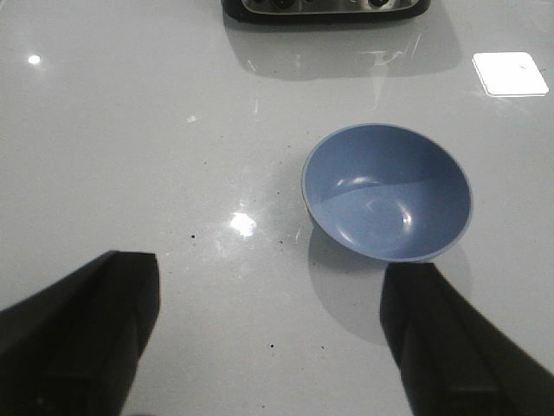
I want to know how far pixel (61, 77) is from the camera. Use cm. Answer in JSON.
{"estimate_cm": 50}
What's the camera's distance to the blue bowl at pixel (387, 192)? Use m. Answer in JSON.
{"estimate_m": 0.40}
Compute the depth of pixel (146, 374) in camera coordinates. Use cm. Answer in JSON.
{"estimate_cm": 31}
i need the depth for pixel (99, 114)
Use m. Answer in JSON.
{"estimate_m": 0.46}
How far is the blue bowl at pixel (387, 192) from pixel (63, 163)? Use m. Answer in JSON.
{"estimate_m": 0.32}
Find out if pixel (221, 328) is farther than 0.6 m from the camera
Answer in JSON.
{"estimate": false}
